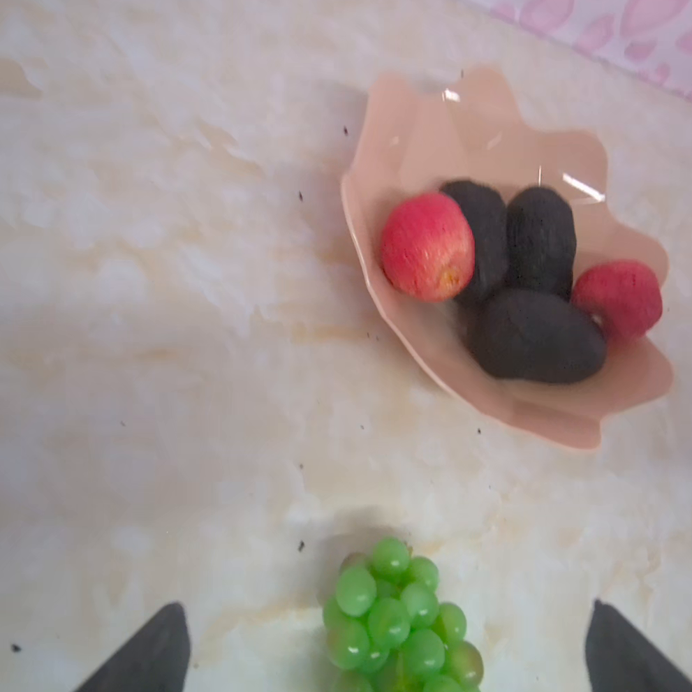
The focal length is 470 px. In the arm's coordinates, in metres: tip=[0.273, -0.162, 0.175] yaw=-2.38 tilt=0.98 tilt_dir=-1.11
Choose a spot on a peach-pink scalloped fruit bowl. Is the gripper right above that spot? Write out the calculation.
Peach-pink scalloped fruit bowl: pixel (455, 112)
Where the gripper would land: (243, 619)
Offset right in the picture ≈ 0.099 m
Offset up in the picture ≈ 0.302 m
Picture right, in the arm's axes = (cos(yaw), sin(yaw)) = (cos(-2.38), sin(-2.38)) = (-0.724, -0.690)
Picture up, in the arm's axes = (-sin(yaw), cos(yaw)) = (0.690, -0.724)
Move = offset right × picture right + offset up × picture up = 0.099 × (-0.724, -0.690) + 0.302 × (0.690, -0.724) = (0.137, -0.287) m
New position = tip + move = (0.273, -0.162) + (0.137, -0.287) = (0.410, -0.449) m
Length of the move = √(0.137² + (-0.287)²) = 0.318 m
Lined up (within 0.02 m)? 0.318 ≥ 0.02, so no
